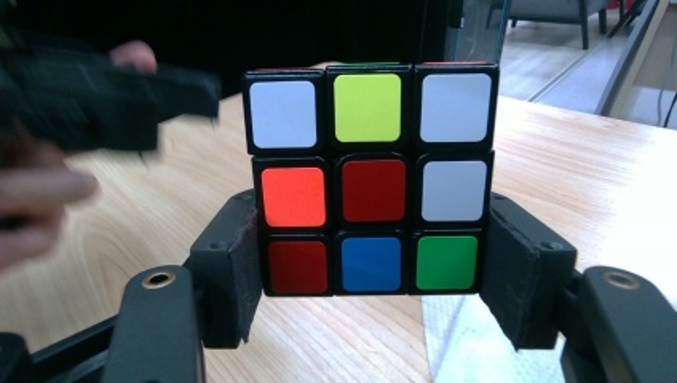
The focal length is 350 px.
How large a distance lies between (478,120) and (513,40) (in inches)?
134.15

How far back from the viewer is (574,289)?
0.069 m

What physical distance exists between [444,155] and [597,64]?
2.937m

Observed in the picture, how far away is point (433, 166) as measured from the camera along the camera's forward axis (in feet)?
0.267

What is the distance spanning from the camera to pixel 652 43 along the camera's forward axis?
114.1cm

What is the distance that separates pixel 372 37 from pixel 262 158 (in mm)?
1418

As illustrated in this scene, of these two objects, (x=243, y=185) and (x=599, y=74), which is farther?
(x=599, y=74)

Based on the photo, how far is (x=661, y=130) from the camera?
0.360m

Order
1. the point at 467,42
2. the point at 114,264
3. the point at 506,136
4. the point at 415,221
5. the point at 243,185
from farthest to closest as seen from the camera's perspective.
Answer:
the point at 467,42 → the point at 506,136 → the point at 243,185 → the point at 114,264 → the point at 415,221

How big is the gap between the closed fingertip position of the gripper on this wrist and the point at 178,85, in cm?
13.3

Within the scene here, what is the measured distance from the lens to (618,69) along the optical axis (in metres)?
1.278

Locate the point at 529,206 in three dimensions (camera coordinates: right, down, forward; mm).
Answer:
(157, 13, 282)

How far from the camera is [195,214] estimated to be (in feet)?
1.020

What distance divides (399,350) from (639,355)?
16.2 centimetres

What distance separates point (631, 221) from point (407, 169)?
10.76 inches

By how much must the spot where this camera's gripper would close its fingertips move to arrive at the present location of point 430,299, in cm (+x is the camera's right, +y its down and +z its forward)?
(5.0, 6.2, 10.6)

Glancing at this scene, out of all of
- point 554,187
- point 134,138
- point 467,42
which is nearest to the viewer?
point 134,138

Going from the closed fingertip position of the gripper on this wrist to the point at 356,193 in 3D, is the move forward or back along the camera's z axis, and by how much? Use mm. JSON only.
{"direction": "back", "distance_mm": 29}

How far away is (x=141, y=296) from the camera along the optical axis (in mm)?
61

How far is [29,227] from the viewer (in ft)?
0.565

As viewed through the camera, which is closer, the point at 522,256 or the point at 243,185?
the point at 522,256

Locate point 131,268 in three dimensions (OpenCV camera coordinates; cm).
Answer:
(-15.7, 5.9, 26.3)

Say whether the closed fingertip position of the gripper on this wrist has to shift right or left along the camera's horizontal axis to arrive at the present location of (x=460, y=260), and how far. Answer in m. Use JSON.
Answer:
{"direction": "right", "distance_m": 0.022}

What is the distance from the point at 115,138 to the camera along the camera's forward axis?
115mm

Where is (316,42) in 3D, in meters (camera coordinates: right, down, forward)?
(-0.079, -0.570, 1.324)

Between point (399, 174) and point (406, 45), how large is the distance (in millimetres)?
1370

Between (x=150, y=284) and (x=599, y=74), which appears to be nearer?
(x=150, y=284)
